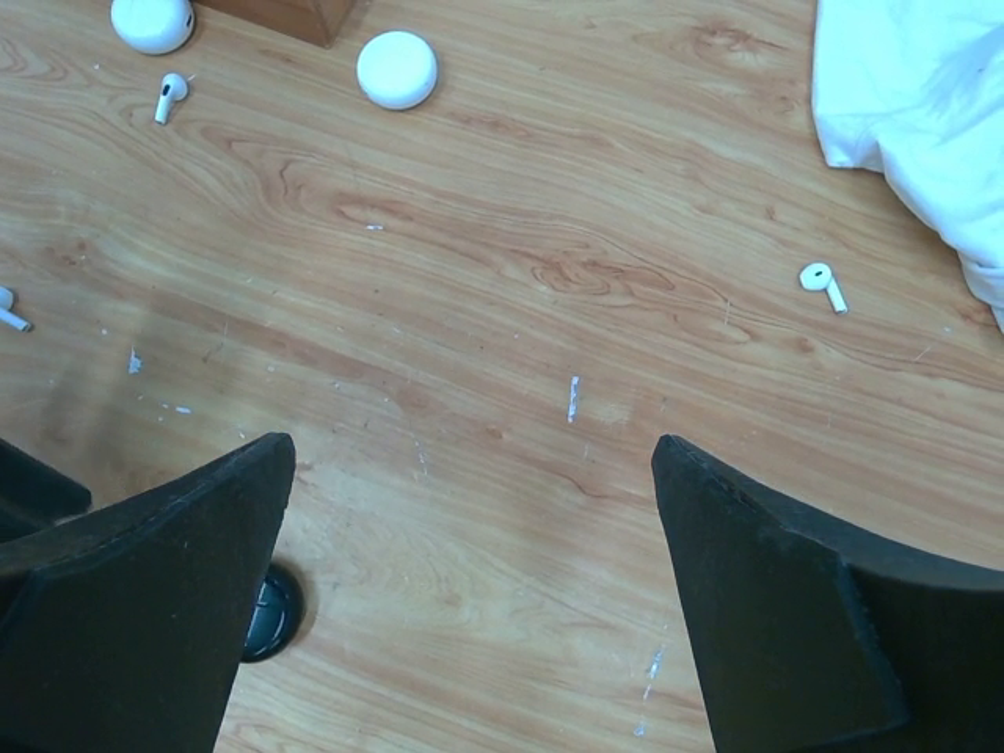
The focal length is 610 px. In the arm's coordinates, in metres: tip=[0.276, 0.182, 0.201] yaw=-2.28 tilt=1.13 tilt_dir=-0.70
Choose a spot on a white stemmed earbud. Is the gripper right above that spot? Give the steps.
White stemmed earbud: at (818, 278)
Where the gripper would land: (491, 498)
Error right in the picture ≈ 0.186 m
Error up in the picture ≈ 0.123 m
Picture right, in the arm's axes = (cos(yaw), sin(yaw)) = (cos(-2.28), sin(-2.28)) = (-0.651, -0.759)
Picture up, in the arm's axes = (-sin(yaw), cos(yaw)) = (0.759, -0.651)
Move = error right · picture right + error up · picture up = 0.186 · (-0.651, -0.759) + 0.123 · (0.759, -0.651) = (-0.028, -0.221) m
Goal = tip + move = (0.276, 0.182) + (-0.028, -0.221) = (0.248, -0.039) m
Distance to move = √((-0.028)² + (-0.221)²) = 0.223 m
Lined up (within 0.02 m)? 0.223 ≥ 0.02, so no
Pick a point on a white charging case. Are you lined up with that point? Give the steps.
White charging case: at (154, 27)
Where the gripper would land: (491, 498)
Error right in the picture ≈ -0.215 m
Error up in the picture ≈ 0.290 m
Picture right, in the arm's axes = (cos(yaw), sin(yaw)) = (cos(-2.28), sin(-2.28)) = (-0.651, -0.759)
Picture up, in the arm's axes = (-sin(yaw), cos(yaw)) = (0.759, -0.651)
Move = error right · picture right + error up · picture up = -0.215 · (-0.651, -0.759) + 0.290 · (0.759, -0.651) = (0.360, -0.026) m
Goal = tip + move = (0.276, 0.182) + (0.360, -0.026) = (0.636, 0.156) m
Distance to move = √(0.360² + (-0.026)²) = 0.361 m
Lined up (within 0.02 m)? 0.361 ≥ 0.02, so no
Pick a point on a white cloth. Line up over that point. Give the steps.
White cloth: at (907, 71)
Where the gripper would land: (491, 498)
Error right in the picture ≈ 0.258 m
Error up in the picture ≈ 0.260 m
Picture right, in the arm's axes = (cos(yaw), sin(yaw)) = (cos(-2.28), sin(-2.28)) = (-0.651, -0.759)
Picture up, in the arm's axes = (-sin(yaw), cos(yaw)) = (0.759, -0.651)
Move = error right · picture right + error up · picture up = 0.258 · (-0.651, -0.759) + 0.260 · (0.759, -0.651) = (0.029, -0.365) m
Goal = tip + move = (0.276, 0.182) + (0.029, -0.365) = (0.305, -0.183) m
Distance to move = √(0.029² + (-0.365)²) = 0.366 m
Lined up before moving (within 0.02 m)? 0.366 ≥ 0.02, so no
